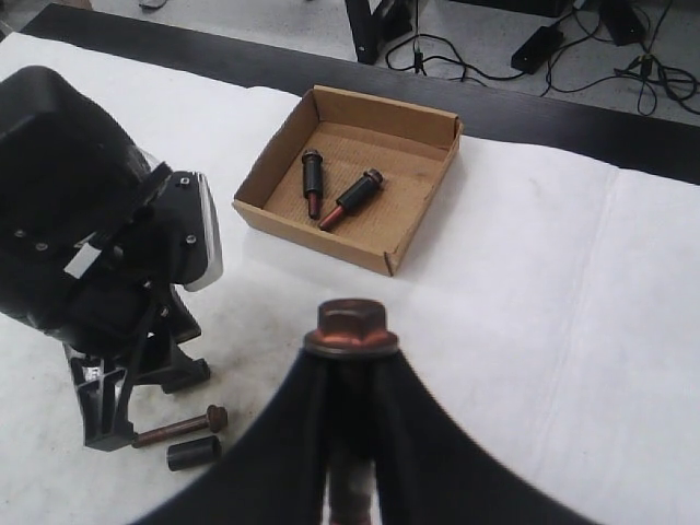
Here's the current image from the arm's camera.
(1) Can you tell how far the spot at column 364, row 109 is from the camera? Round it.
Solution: About 52 cm
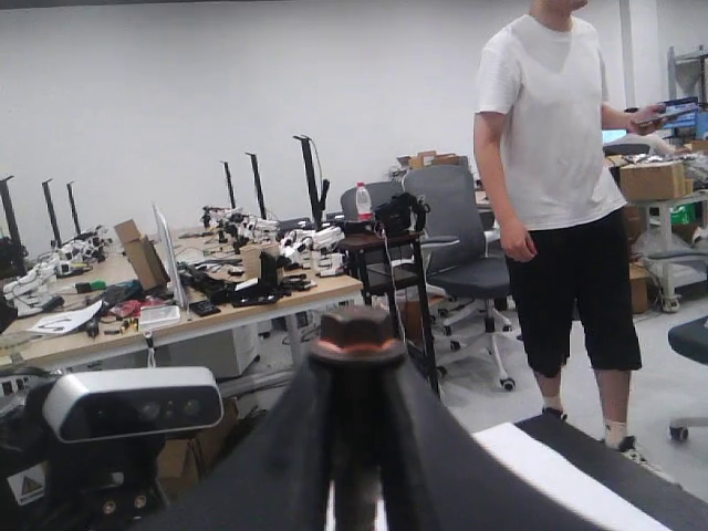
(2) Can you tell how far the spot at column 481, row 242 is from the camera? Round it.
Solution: About 285 cm
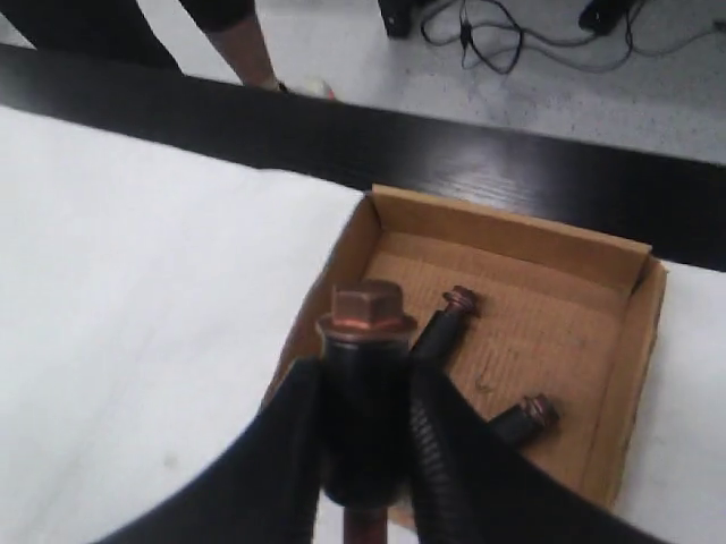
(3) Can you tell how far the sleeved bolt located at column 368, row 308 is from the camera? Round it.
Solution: About 10 cm
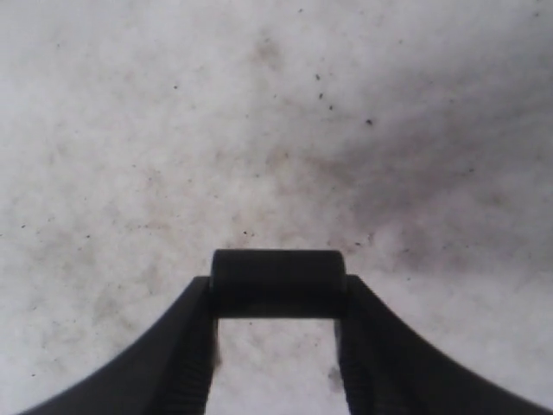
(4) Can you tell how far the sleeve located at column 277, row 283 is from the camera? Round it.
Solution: About 11 cm
